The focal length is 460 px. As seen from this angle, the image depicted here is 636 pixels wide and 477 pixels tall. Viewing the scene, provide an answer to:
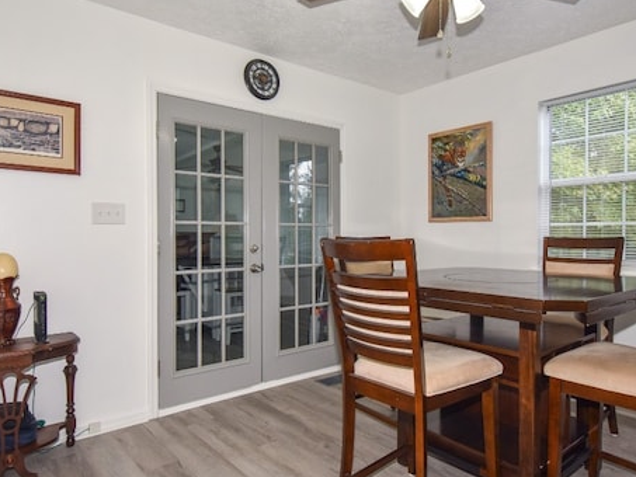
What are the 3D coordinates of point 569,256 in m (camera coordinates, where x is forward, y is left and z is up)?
(3.19, -1.81, -0.13)

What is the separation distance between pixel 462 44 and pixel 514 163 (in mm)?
990

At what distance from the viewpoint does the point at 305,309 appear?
12.5 feet

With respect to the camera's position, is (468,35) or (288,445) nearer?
(288,445)

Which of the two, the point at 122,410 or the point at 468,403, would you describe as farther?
the point at 122,410

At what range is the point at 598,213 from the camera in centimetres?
309

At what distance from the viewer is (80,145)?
2.73 metres

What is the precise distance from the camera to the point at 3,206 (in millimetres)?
2513

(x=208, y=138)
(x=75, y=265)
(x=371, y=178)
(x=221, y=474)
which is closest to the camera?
(x=221, y=474)

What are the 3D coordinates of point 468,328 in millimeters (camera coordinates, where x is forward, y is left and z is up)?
(2216, -745, -447)

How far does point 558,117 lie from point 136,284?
3181 mm

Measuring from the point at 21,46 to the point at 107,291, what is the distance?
4.62ft

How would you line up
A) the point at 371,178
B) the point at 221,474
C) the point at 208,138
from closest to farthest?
the point at 221,474 → the point at 208,138 → the point at 371,178

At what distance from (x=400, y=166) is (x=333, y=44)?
1514 mm

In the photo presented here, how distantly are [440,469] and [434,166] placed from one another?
8.66 ft

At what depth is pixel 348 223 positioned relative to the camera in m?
4.02

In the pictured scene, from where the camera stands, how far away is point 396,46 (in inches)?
130

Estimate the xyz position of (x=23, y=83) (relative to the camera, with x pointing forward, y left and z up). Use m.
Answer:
(2.57, 1.58, 0.84)

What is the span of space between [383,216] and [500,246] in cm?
112

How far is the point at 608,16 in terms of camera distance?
2754 mm

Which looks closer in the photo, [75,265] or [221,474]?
[221,474]

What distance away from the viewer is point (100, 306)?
280cm

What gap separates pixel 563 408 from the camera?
188 centimetres
